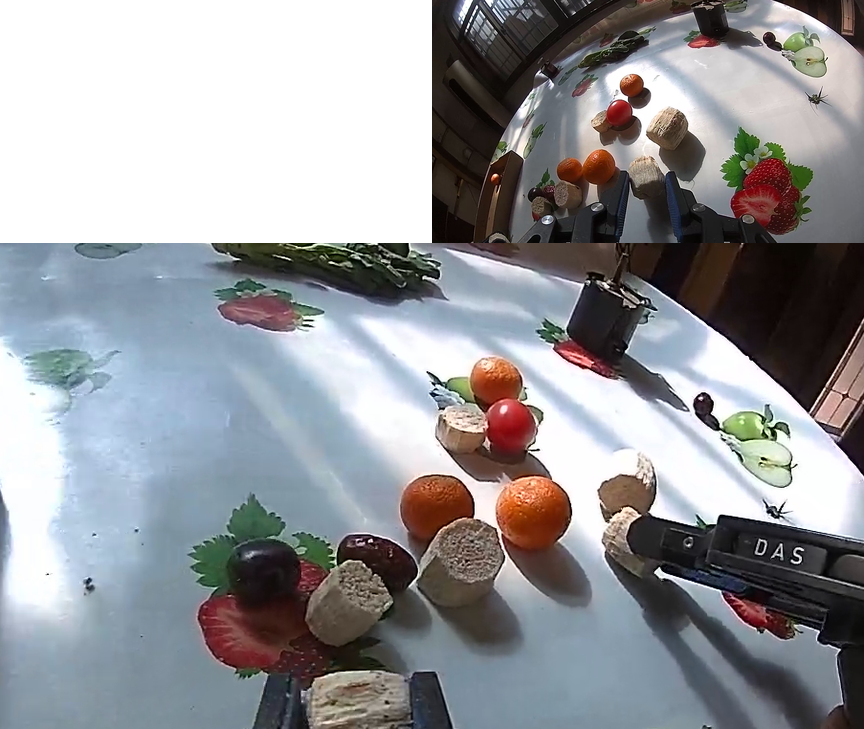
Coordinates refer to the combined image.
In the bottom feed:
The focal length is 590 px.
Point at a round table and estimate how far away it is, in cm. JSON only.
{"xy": [127, 427], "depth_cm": 27.4}
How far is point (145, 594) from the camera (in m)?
0.211
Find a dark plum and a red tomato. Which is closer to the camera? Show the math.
Dark plum: at (263, 568), depth: about 20.8 cm
Red tomato: at (511, 425), depth: about 30.5 cm
Comparison: 20.8 < 30.5
Closer to the camera: dark plum
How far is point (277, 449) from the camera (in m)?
0.284
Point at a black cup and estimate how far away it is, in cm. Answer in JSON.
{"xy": [604, 317], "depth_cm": 43.9}
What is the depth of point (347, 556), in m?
0.226
